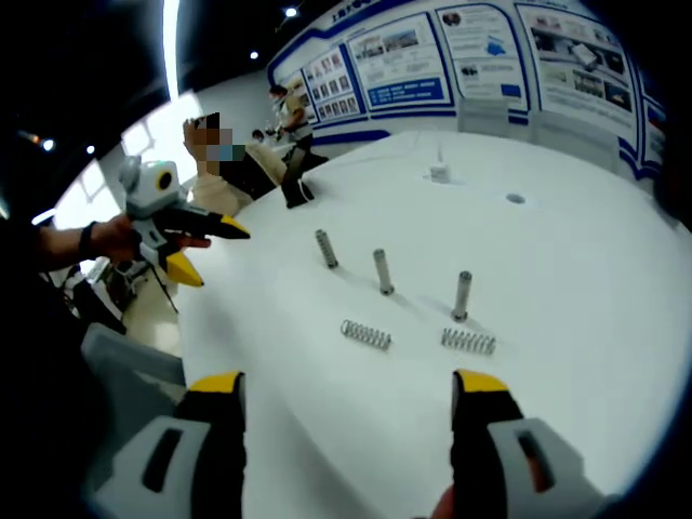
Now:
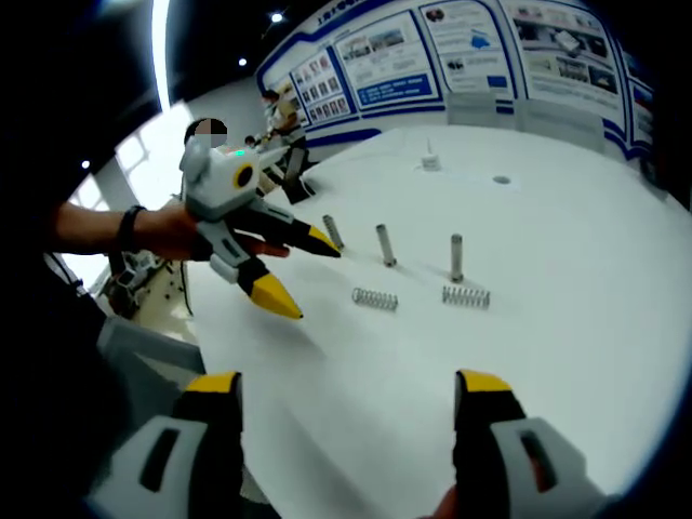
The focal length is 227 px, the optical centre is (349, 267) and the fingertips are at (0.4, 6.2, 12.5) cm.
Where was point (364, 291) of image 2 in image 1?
[355, 324]
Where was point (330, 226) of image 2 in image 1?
[323, 243]
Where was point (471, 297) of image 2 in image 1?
[474, 342]
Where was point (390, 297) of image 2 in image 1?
[383, 335]
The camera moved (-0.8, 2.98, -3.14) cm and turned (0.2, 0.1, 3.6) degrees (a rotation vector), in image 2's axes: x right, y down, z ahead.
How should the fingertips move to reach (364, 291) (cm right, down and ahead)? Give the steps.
Same point in image 1: (355, 324)
Lens distortion: small
Corrected for the turn = (355, 324) rotated by (-0.2, -0.1, -3.6) degrees = (358, 324)
Parallax in y = 324 - 291 = 33 px
Pixels from centre = 324 - 267 = 57 px
Depth = (focal length * move down - pixels from centre * move ahead) / parallax = (227 * 2.98 - 57 * (-3.14)) / 33 = (676.46 - (-178.98)) / 33 = 855.44 / 33 = 25.9 cm
Right of the camera = (x - centre x) * depth / focal length = (364 - 349) * 25.9 / 227 = 1.7 cm
Down from the camera = (y - centre y) * depth / focal length = (291 - 267) * 25.9 / 227 = 2.7 cm
From the fingertips = (right, down, depth) - fingertips = (1.7, 2.7, 25.9) - (0.4, 6.2, 12.5) = (1.3, -3.5, 13.4) cm
Is that point where the fingertips would close? no
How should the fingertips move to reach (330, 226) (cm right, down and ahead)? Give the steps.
Same point in image 1: (323, 243)
Lens distortion: small
Corrected for the turn = (323, 243) rotated by (-0.2, -0.1, -3.6) degrees = (321, 245)
Parallax in y = 245 - 226 = 19 px
Pixels from centre = 245 - 267 = -22 px
Depth = (focal length * move down - pixels from centre * move ahead) / parallax = (227 * 2.98 - (-22) * (-3.14)) / 19 = (676.46 - 69.08) / 19 = 607.38 / 19 = 32.0 cm
Right of the camera ≈ -2.8 cm
Down from the camera ≈ -5.9 cm
From the fingertips = (right, down, depth) - fingertips = (-2.8, -5.9, 32.0) - (0.4, 6.2, 12.5) = (-3.2, -12.1, 19.5) cm
Is that point where the fingertips would close? no
